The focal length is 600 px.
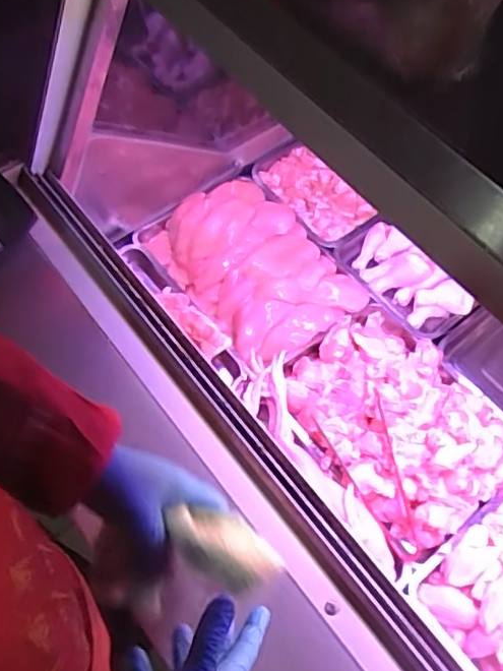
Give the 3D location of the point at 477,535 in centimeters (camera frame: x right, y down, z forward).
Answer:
(32.2, 28.4, 85.1)

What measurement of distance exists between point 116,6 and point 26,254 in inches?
12.86

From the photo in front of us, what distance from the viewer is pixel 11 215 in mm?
814

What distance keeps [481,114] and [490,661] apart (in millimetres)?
676

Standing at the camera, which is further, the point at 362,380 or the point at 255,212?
the point at 255,212

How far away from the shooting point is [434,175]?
467 mm

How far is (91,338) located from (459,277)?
1.545 ft

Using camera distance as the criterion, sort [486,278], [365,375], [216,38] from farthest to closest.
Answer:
[365,375], [216,38], [486,278]

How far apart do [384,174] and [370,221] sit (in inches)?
25.39

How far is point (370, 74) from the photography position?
48.3 cm

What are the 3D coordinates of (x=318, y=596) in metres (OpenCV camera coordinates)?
(0.069, 0.268, 0.620)

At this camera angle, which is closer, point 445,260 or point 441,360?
point 445,260

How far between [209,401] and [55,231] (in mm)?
324

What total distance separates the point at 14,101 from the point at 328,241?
2.769 ft

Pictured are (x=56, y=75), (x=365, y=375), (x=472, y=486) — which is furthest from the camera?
(x=365, y=375)

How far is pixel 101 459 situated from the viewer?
1.593ft

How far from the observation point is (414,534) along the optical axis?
873mm

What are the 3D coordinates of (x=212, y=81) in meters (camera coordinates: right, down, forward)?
(-0.081, -0.536, 1.269)

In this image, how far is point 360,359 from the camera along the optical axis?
99.5 centimetres

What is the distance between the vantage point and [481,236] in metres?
0.46

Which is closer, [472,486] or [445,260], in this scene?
[445,260]

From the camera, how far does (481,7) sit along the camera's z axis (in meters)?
0.45

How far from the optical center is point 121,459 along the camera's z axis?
515mm
